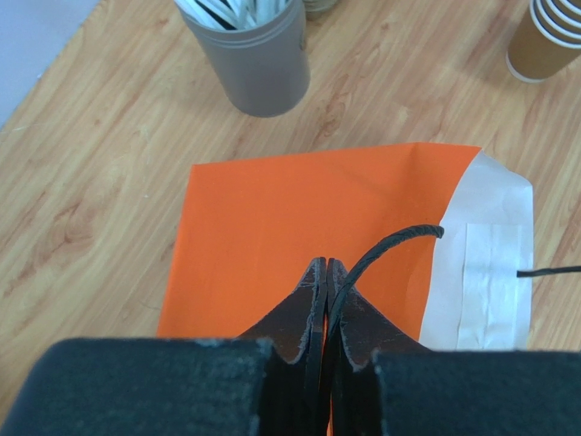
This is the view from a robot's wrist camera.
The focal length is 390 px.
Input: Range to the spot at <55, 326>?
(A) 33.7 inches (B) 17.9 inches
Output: B
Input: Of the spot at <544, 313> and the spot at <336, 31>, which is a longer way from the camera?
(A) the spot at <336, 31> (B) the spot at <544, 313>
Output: A
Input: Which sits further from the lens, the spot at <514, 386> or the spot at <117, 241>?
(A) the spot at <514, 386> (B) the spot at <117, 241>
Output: B
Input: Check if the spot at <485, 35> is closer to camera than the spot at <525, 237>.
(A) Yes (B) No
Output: B
